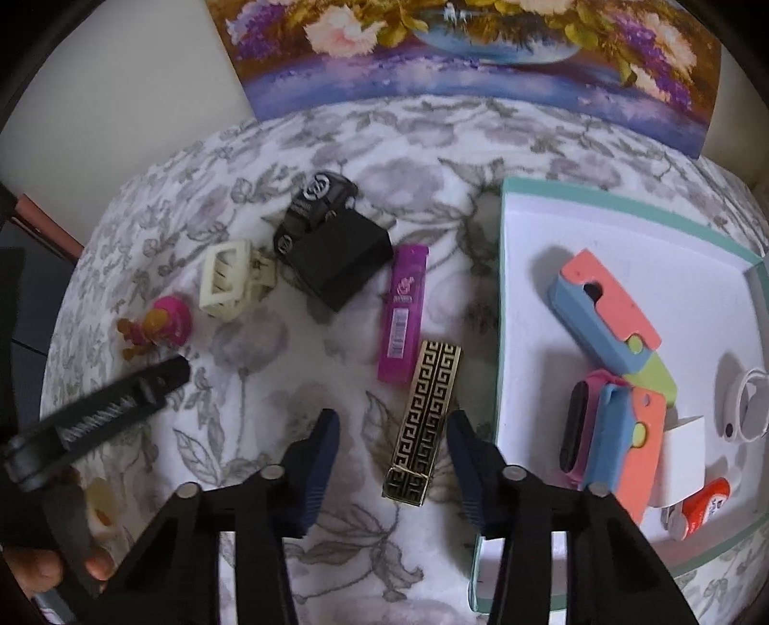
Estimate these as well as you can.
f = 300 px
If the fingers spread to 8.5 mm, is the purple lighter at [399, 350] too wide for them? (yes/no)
Yes.
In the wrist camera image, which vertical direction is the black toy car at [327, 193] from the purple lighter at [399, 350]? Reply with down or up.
Up.
